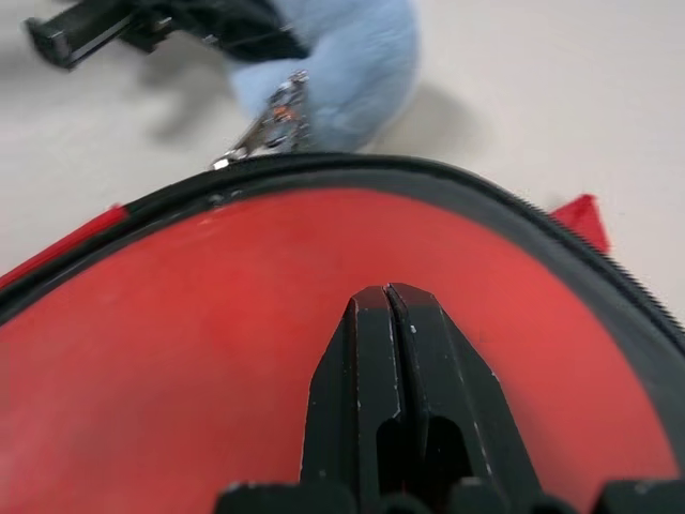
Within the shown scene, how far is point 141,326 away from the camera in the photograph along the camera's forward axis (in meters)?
0.107

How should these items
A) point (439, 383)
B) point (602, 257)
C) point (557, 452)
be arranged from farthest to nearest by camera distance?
point (602, 257)
point (557, 452)
point (439, 383)

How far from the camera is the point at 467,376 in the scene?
0.068m

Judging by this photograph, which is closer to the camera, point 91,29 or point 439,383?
point 439,383

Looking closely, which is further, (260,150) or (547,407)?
(260,150)

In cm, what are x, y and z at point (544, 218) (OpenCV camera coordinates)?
(6.5, -1.2, 13.1)

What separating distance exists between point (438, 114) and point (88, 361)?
160 millimetres

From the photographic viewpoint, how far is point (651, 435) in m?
0.101

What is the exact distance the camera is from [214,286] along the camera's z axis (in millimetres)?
115

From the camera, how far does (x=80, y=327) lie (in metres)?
0.104

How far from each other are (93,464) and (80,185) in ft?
0.362

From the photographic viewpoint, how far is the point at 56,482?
0.083m

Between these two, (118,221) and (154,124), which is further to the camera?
(154,124)

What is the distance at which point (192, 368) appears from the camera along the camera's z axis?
0.338ft

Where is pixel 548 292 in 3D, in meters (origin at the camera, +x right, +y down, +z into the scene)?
(0.062, 0.011, 0.121)

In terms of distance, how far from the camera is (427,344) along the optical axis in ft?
0.235

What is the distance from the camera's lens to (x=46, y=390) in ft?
0.310

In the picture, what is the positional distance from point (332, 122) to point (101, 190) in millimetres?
90

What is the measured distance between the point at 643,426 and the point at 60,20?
208mm

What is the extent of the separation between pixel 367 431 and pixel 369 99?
11.8cm

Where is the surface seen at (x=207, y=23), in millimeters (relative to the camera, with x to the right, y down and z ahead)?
(-46, -83, 147)

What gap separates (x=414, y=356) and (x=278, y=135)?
100 millimetres

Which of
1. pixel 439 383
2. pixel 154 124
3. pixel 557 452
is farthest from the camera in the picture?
pixel 154 124
